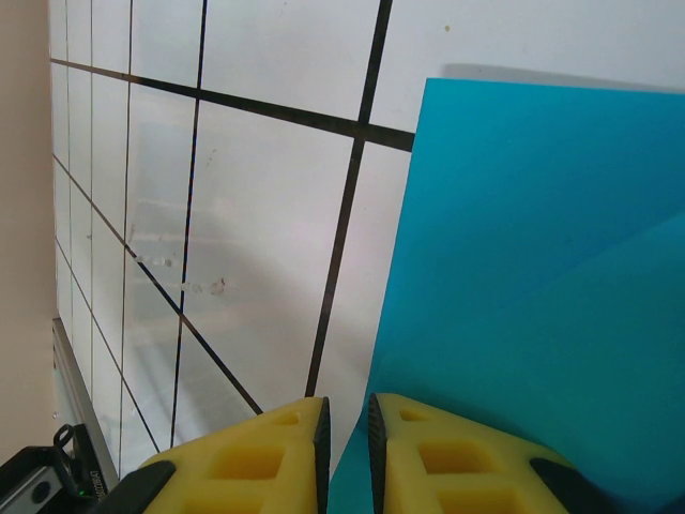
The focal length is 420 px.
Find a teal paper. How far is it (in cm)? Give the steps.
Position in the image: (533, 315)
Endpoints: (526, 437), (550, 87)
Apparent span = √((550 - 526)² + (437 - 87)²) = 351 px
True span ≈ 5.5 cm
Depth = focal length × true span / apparent span = 420 × 5.5 / 351 = 6.6 cm
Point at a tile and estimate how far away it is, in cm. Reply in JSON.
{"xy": [270, 176], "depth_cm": 13.3}
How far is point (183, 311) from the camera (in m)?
0.20
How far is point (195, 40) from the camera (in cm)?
16.8
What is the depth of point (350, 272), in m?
0.11
